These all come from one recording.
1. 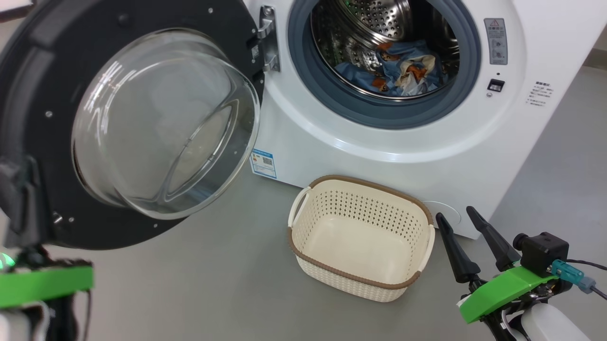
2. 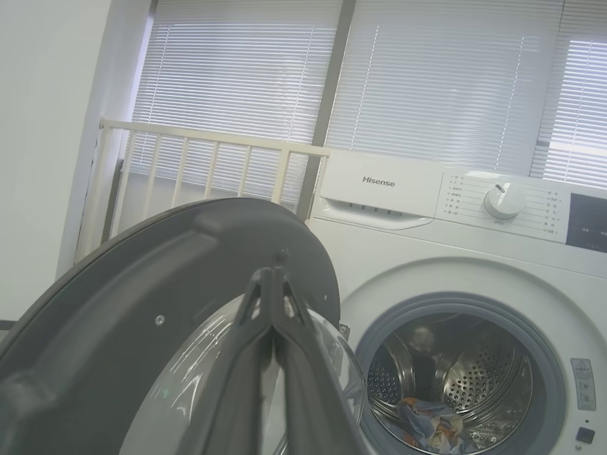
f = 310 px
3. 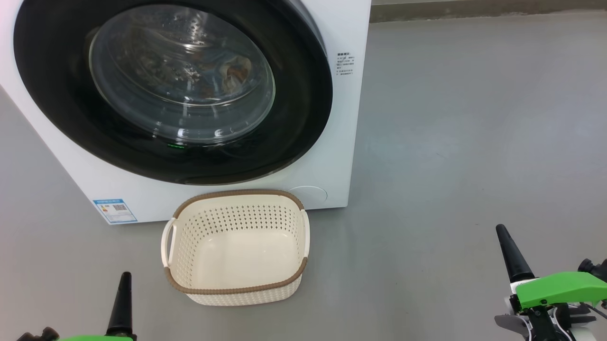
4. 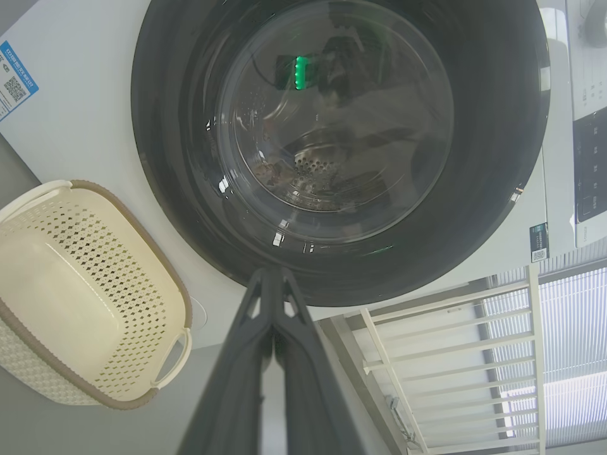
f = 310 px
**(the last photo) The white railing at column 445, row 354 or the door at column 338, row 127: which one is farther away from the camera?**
white railing

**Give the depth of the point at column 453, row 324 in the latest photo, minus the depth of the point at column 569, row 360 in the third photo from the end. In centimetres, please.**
100.4

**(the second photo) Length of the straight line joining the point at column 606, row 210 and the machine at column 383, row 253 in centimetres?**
32.1

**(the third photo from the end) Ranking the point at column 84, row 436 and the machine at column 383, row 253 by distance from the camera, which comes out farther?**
machine at column 383, row 253

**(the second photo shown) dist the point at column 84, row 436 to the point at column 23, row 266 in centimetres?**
144.5

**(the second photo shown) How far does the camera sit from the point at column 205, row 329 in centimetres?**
23.3

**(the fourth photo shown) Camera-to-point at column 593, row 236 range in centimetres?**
43.7

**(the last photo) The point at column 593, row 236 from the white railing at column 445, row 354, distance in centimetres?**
127.4

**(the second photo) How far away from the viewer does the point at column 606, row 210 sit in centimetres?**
45.2

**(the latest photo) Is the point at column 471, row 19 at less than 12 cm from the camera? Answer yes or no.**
no

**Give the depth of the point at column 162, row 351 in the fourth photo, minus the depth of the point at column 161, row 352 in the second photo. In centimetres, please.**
25.2

